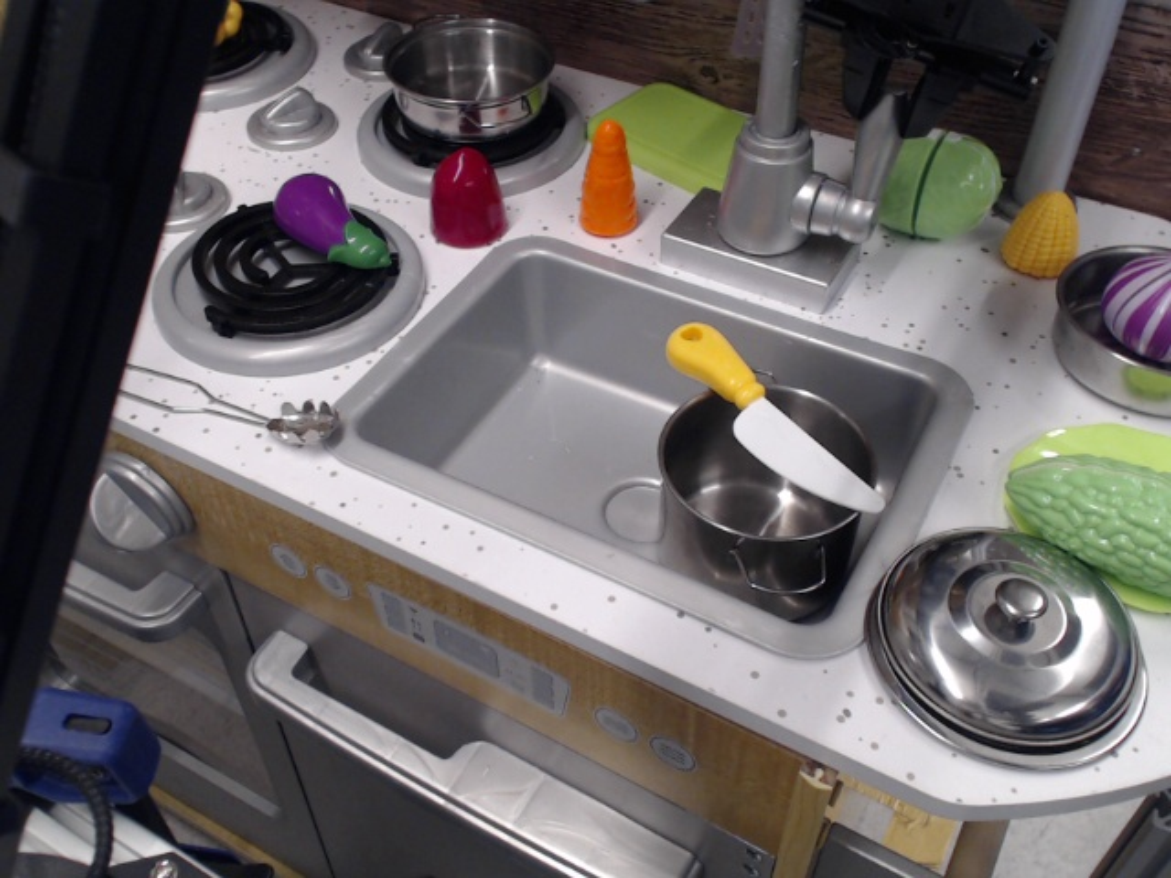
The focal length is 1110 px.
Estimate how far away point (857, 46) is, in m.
0.48
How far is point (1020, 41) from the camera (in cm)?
45.0
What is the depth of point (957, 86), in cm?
47.0
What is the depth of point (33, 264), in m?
0.16
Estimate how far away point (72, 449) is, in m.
0.18
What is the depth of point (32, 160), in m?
0.16
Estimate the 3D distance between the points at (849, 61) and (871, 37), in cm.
1.4
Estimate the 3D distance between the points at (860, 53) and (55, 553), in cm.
40.5
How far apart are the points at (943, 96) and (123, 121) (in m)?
0.40
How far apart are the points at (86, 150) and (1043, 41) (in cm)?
40.6
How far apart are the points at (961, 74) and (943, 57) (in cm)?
1.2
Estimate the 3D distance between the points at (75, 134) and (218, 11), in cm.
2.8
